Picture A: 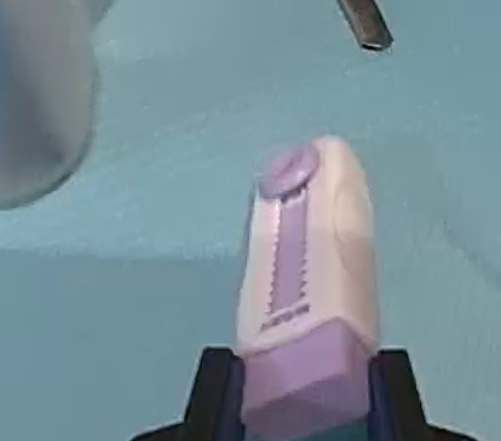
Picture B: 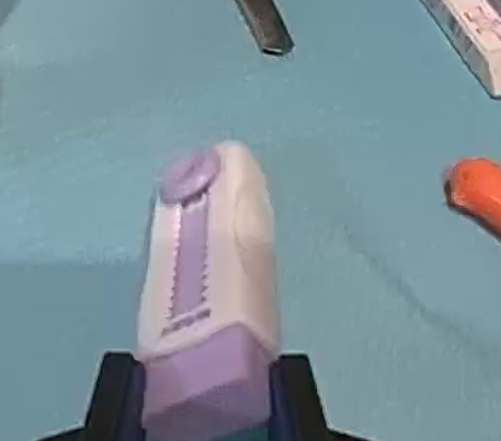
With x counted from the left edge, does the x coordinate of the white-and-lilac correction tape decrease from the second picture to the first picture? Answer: no
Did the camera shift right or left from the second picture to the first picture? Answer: left
